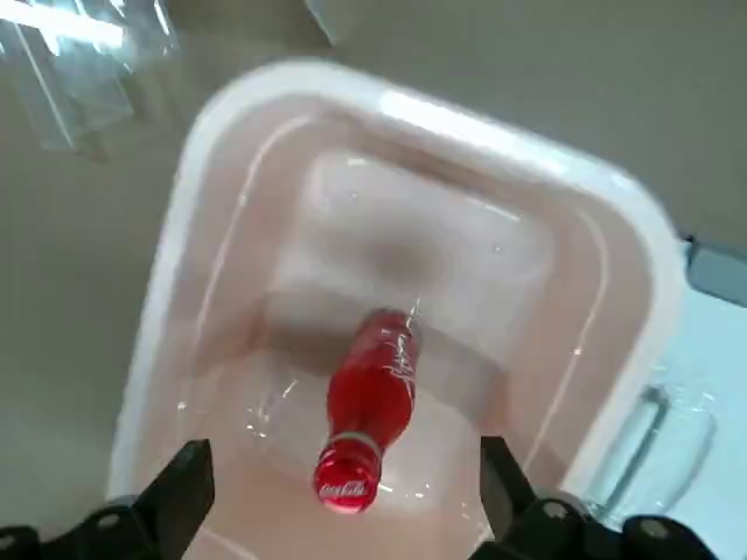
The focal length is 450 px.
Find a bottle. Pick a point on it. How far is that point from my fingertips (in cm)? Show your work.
Where the fingertips would meet: pixel (350, 440), depth ≈ 15.6 cm
Bottle: pixel (371, 387), depth ≈ 24.4 cm
Ahead = object depth - fingertip depth = 24.4 - 15.6 = 8.8 cm
Right of the fingertips ≈ 0.7 cm
Down from the fingertips ≈ 0.3 cm
Distance = sqrt(ahead^2 + right^2 + down^2) = sqrt(8.8^2 + 0.7^2 + 0.3^2) = 8.8 cm
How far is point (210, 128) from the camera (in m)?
0.205
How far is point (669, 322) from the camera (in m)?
0.198
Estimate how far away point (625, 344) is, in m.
0.211
